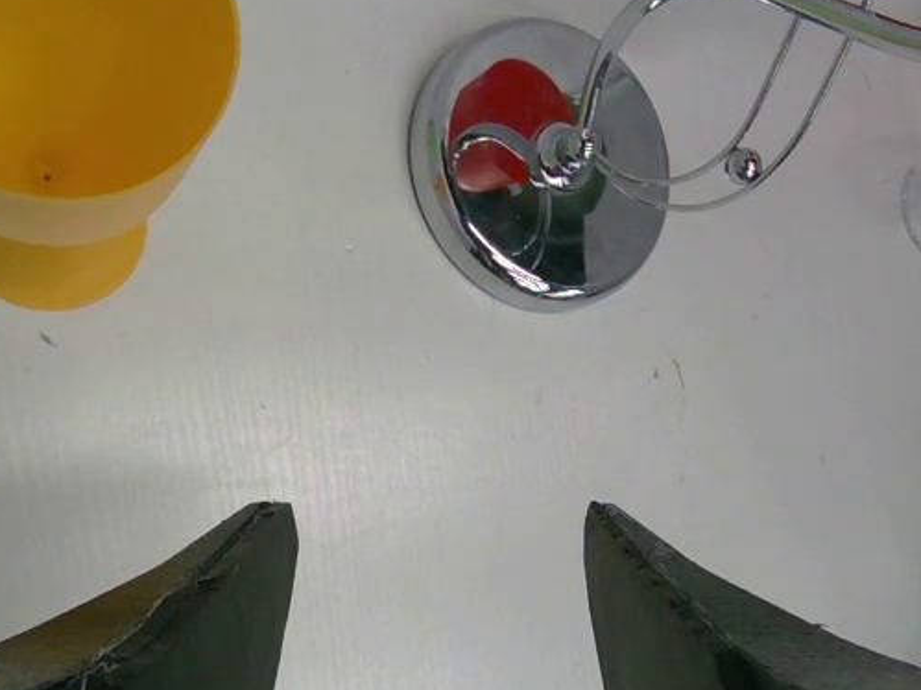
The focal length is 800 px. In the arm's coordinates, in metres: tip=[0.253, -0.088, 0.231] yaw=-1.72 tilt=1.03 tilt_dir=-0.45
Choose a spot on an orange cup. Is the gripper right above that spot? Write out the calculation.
Orange cup: pixel (39, 82)
Spot straight below the gripper: (219, 503)
Error right in the picture: about -0.075 m
Error up in the picture: about 0.127 m
Picture right, in the arm's axes = (cos(yaw), sin(yaw)) = (cos(-1.72), sin(-1.72)) = (-0.149, -0.989)
Picture up, in the arm's axes = (-sin(yaw), cos(yaw)) = (0.989, -0.149)
Move = error right * picture right + error up * picture up = -0.075 * (-0.149, -0.989) + 0.127 * (0.989, -0.149) = (0.137, 0.055) m
New position = tip + move = (0.253, -0.088) + (0.137, 0.055) = (0.390, -0.033) m
Length of the move = sqrt(0.137^2 + 0.055^2) = 0.148 m
Lined up (within 0.02 m)? 0.148 >= 0.02, so no
